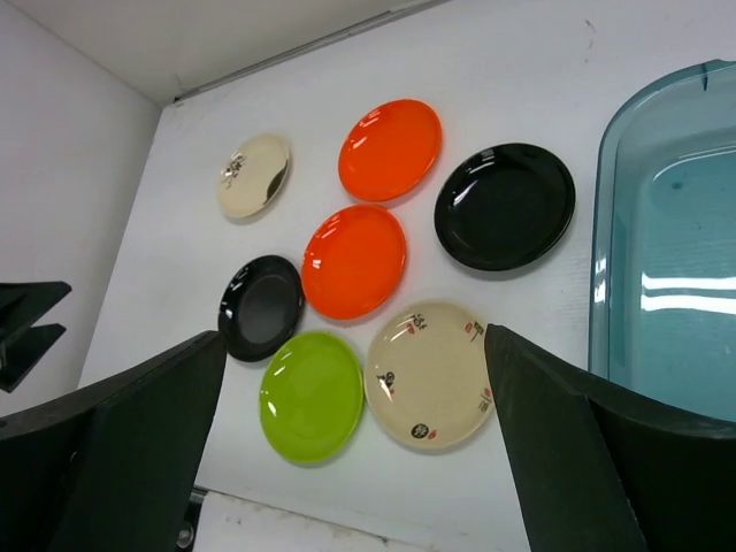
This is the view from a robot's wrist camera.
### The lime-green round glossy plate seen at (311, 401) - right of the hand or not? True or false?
False.

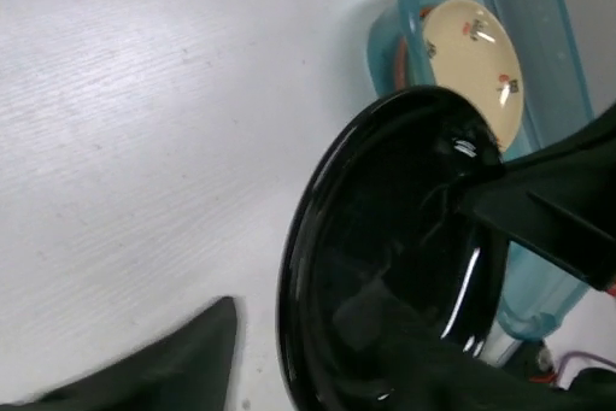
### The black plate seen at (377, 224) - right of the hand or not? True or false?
True.

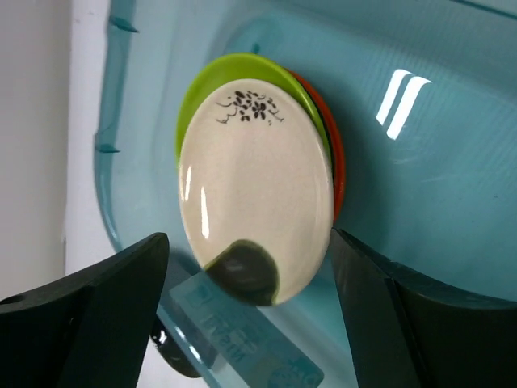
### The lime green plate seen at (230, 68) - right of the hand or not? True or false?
False.

